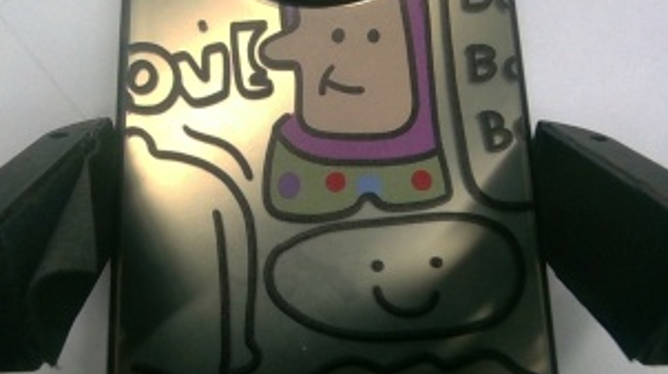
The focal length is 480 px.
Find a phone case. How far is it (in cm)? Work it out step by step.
Location: (332, 304)
Opposite edges: (124, 177), (529, 177)
Size in the image = 529 - 124 = 405 px
True size ≈ 7.0 cm
Distance = focal length · true size / size in the image = 480 · 7.0 / 405 = 8.3 cm
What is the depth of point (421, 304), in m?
0.08
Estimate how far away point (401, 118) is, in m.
0.09
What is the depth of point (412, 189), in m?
0.08
